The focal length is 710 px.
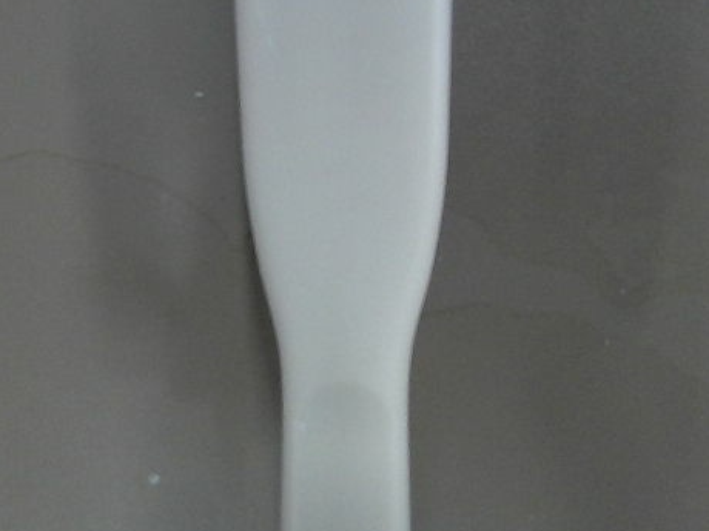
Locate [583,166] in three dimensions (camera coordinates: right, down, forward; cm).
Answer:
(5.9, -2.5, 18.4)

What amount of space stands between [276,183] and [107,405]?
9.1 centimetres

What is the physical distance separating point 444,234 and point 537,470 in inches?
2.74

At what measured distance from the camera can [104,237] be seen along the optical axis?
7.27 inches

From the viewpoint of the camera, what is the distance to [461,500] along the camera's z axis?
19.9cm

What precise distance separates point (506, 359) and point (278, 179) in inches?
3.43

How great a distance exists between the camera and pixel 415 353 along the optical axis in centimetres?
19.1

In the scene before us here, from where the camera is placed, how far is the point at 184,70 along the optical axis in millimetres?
177

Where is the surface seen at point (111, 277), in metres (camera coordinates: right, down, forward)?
(-0.064, 0.003, 0.187)

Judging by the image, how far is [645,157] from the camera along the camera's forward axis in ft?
0.60

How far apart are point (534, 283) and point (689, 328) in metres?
0.04

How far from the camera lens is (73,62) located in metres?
0.18

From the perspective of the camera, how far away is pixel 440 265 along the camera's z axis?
18.7cm

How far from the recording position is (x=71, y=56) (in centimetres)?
17.6

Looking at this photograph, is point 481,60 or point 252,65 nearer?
point 252,65

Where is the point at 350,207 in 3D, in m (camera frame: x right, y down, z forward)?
(-0.001, -0.011, 0.138)

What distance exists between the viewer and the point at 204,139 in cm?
18.0

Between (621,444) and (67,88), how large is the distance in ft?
0.57

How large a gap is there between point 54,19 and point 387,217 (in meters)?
0.10

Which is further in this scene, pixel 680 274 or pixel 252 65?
pixel 680 274
